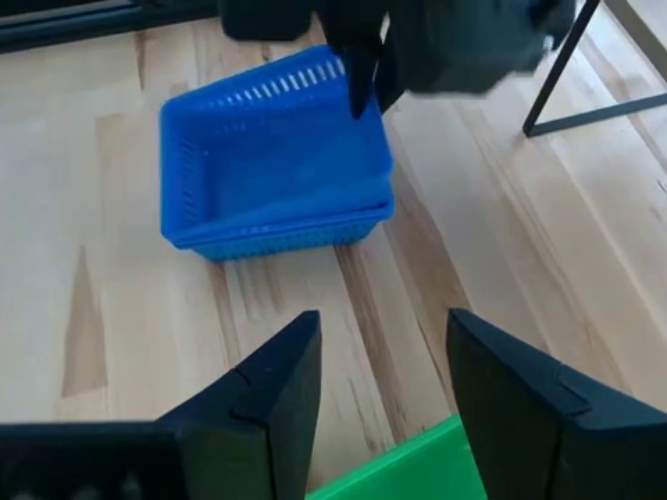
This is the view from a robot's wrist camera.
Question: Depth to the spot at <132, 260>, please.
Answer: 35.5 cm.

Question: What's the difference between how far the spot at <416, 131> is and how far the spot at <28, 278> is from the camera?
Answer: 6.6 cm.

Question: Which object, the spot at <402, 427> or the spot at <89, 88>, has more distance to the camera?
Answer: The spot at <89, 88>.

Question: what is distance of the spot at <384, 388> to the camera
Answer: 31.8 cm.

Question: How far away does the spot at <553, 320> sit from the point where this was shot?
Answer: 34.0 cm.

